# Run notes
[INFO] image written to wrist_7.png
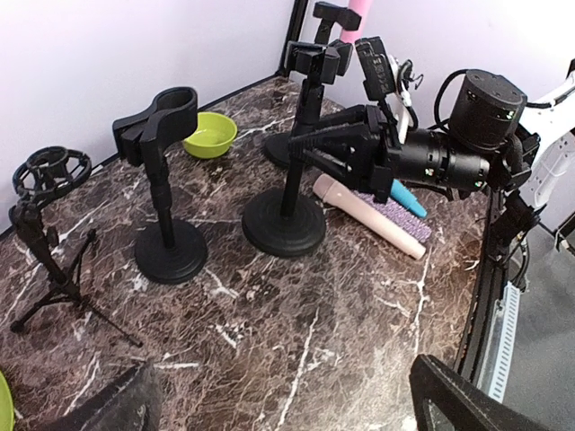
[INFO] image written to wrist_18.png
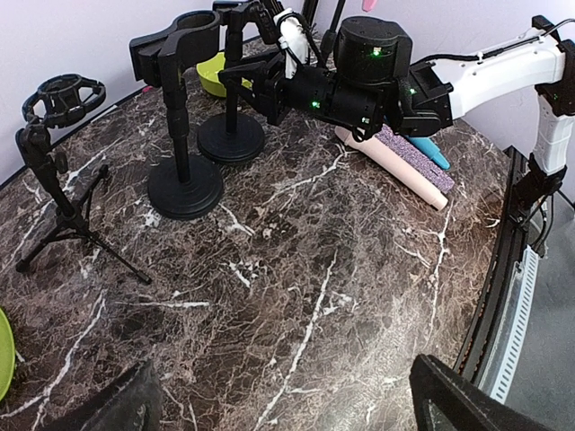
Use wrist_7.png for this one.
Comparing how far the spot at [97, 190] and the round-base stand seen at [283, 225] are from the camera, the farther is the spot at [97, 190].
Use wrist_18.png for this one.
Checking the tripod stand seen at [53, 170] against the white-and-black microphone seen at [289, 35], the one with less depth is the tripod stand.
